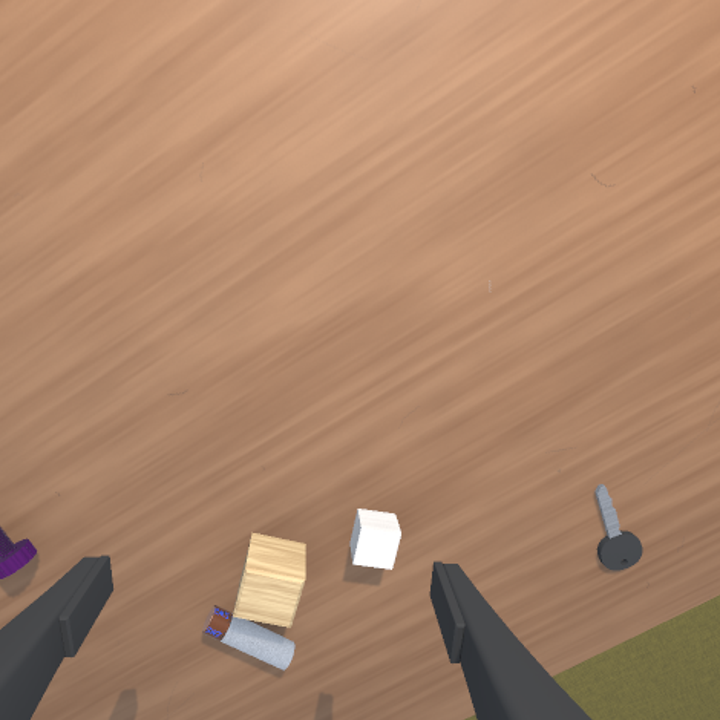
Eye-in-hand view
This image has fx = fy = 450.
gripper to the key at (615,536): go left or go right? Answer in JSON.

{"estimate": "right"}

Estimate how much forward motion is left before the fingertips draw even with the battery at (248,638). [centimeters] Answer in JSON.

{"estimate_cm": 9.4}

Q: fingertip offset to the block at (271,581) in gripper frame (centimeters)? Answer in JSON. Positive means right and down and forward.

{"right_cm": -1.0, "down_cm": 7.1, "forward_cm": 7.8}

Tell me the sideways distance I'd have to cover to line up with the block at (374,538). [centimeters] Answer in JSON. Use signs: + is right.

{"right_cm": 3.9}

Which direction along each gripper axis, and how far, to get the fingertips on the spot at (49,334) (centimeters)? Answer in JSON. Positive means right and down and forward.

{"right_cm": -11.2, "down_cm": -4.1, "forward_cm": 10.6}

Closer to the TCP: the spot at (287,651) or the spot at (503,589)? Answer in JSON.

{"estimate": "spot at (287,651)"}

